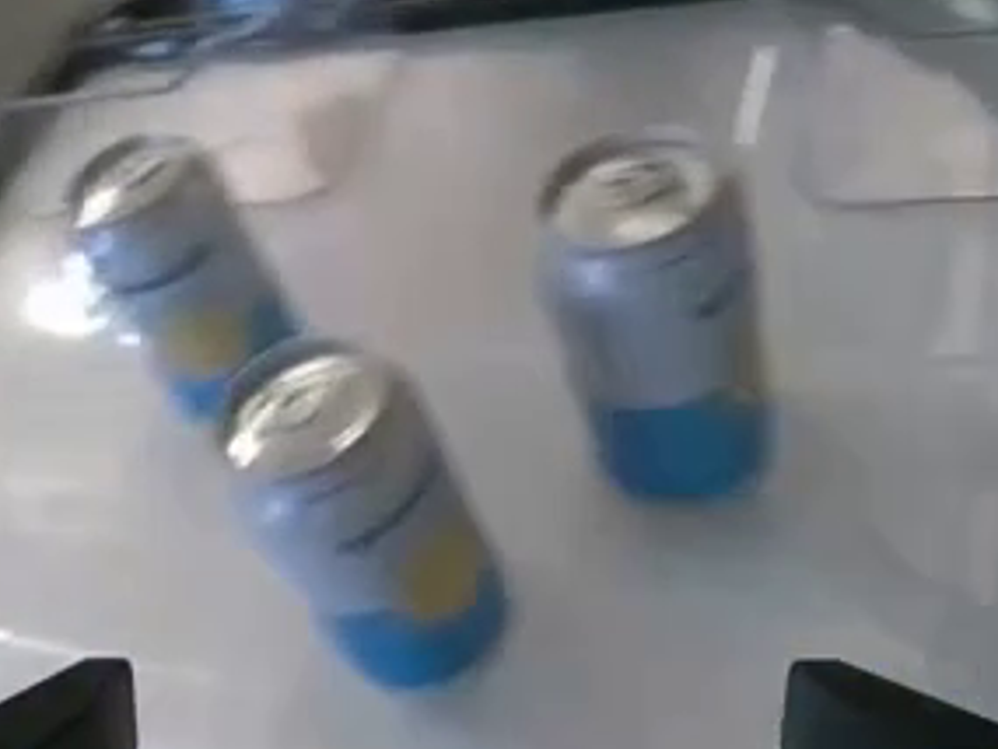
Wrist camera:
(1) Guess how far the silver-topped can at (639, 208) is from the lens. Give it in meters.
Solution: 0.330 meters or so.
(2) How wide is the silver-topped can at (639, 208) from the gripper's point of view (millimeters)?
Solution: About 59 millimeters, judging by the image.
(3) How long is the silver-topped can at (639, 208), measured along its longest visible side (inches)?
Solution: My estimate is 4.9 inches.
